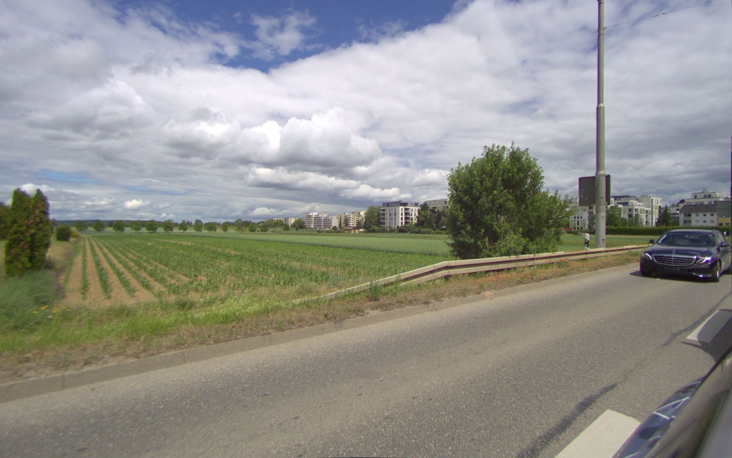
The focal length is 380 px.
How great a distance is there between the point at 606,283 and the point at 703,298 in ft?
6.49

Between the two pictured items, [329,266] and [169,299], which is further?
[329,266]

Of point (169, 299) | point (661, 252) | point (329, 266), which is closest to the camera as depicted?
point (661, 252)

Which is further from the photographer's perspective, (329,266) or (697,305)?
(329,266)

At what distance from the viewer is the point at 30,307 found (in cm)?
1048

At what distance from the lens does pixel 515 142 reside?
34.6 ft

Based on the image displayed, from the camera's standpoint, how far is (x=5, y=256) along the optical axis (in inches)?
650

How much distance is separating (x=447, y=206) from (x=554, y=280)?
330cm

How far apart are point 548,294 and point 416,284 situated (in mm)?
2997

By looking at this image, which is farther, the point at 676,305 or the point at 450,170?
the point at 450,170

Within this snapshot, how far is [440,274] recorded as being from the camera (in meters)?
8.26

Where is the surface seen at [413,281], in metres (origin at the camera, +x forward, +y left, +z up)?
(7.28, -1.02, -1.05)

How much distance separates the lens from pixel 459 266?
344 inches

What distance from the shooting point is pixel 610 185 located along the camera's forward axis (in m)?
15.9

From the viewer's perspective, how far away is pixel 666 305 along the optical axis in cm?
726

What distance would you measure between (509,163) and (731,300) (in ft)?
17.4

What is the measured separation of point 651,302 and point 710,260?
16.6 ft

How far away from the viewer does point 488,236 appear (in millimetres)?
10071

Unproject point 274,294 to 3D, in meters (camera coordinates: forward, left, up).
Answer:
(13.42, 3.08, -2.37)

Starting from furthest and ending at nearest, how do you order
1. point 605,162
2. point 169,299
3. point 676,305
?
point 605,162
point 169,299
point 676,305

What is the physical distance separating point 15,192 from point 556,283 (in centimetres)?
2146

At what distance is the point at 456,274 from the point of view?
29.0 feet

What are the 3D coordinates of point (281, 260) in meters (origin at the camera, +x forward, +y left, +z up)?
(26.85, 5.66, -2.47)
